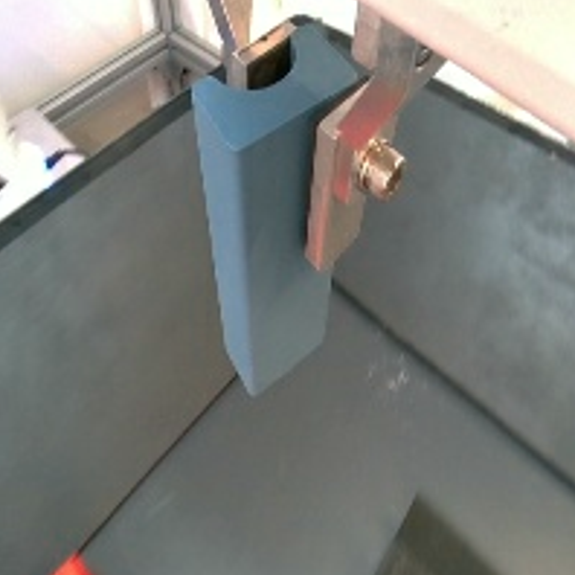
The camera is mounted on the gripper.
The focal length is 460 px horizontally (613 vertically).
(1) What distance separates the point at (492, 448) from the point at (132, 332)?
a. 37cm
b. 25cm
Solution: a
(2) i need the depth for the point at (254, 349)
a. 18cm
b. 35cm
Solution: a
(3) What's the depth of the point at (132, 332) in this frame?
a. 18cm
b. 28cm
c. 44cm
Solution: c
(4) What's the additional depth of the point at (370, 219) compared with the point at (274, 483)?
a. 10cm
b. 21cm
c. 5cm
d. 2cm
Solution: a
